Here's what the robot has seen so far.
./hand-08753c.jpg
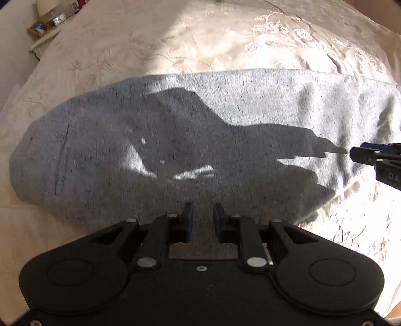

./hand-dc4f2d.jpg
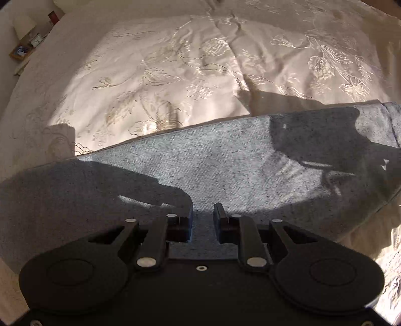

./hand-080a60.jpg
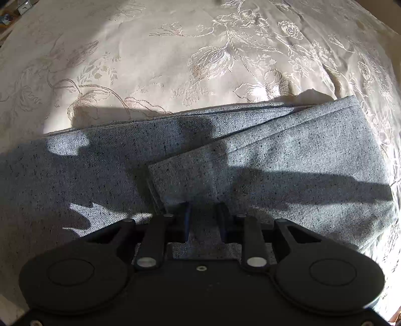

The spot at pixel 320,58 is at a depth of 9.0 inches.
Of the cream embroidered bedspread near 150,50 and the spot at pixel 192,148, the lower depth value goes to the spot at pixel 192,148.
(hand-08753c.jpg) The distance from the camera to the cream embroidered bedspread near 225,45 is 12.3 inches.
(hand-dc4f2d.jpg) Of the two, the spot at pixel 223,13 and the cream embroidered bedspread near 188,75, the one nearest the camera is the cream embroidered bedspread near 188,75.
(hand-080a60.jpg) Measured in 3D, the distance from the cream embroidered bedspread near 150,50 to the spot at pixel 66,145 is 6.3 inches.
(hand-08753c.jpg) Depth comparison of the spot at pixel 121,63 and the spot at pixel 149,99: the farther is the spot at pixel 121,63.
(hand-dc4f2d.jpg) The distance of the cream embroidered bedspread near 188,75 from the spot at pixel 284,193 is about 9.2 inches.
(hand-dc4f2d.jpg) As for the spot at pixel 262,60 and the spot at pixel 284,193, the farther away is the spot at pixel 262,60.
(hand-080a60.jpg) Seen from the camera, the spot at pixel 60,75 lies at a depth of 7.7 inches.
